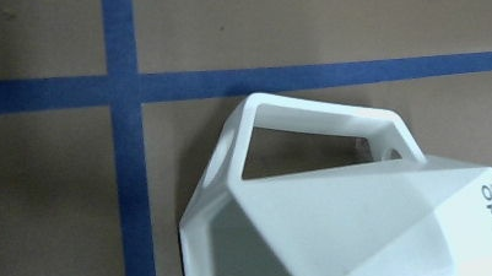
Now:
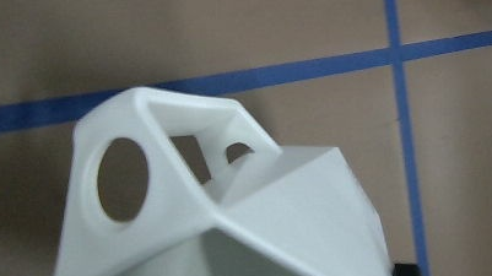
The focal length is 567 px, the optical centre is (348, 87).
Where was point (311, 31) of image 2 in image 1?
[481, 24]
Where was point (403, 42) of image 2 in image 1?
out of view
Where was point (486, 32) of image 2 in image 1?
out of view
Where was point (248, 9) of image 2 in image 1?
out of view
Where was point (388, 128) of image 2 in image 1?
out of view
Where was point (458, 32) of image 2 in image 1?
out of view
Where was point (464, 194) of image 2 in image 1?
out of view
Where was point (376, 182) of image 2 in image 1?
out of view
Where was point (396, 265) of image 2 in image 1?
on the gripper
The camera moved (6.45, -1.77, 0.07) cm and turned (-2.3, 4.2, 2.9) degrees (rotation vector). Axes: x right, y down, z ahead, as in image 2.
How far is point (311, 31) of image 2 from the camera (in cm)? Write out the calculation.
Same point in image 1: (481, 24)
Lens distortion: small
Corrected for the turn = (481, 24) rotated by (2.3, -4.2, -2.9) degrees = (435, -4)
Shift in x = 435 - 311 = 124 px
Pixels from centre = 435 - 348 = 87 px
Depth = (focal length * move right - pixels from centre * move ahead) / shift = (567 * 6.45 - 87 * 0.07) / 124 = (3657.15 - 6.09) / 124 = 3651.06 / 124 = 29.4 cm
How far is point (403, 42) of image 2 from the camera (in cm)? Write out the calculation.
Same point in image 1: out of view, so can't triangulate
Depth ≈ 33.9 cm
